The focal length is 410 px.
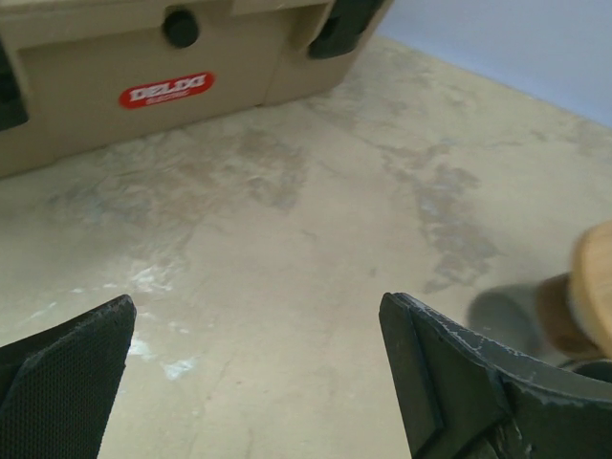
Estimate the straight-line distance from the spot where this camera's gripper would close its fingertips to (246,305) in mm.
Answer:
195

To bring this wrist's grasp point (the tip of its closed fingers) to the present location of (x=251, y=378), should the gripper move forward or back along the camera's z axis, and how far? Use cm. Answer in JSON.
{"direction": "forward", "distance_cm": 16.6}

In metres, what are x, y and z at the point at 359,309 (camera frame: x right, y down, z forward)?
(0.046, 0.071, 0.367)

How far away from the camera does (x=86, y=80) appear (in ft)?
0.836

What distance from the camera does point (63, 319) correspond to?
0.286m

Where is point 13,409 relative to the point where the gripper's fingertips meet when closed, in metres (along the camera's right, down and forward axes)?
(-0.040, 0.009, -0.074)

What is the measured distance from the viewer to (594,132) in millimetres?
602

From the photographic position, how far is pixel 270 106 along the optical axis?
1.403 feet

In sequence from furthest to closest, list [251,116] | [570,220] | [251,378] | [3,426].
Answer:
1. [570,220]
2. [251,116]
3. [251,378]
4. [3,426]

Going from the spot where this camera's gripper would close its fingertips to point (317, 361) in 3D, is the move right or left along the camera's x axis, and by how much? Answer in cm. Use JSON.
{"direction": "right", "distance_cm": 2.4}

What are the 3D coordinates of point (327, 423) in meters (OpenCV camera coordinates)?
(0.016, 0.151, 0.319)

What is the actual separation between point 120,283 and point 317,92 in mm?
290

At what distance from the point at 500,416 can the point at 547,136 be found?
0.587 meters

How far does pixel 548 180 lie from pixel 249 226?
0.392 metres

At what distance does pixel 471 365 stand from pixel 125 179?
328 mm

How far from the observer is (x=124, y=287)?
1.015 feet

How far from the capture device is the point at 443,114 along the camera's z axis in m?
0.511

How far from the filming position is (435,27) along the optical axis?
53.2 cm

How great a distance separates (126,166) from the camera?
1.144ft

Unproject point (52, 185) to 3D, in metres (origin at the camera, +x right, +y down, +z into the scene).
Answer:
(-0.206, -0.035, 0.321)

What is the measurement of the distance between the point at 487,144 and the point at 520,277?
170 millimetres

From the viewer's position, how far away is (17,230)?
0.299 meters

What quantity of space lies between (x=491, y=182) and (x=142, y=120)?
1.272ft

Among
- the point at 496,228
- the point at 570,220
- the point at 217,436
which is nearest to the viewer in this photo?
the point at 217,436

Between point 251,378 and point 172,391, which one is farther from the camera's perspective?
point 251,378
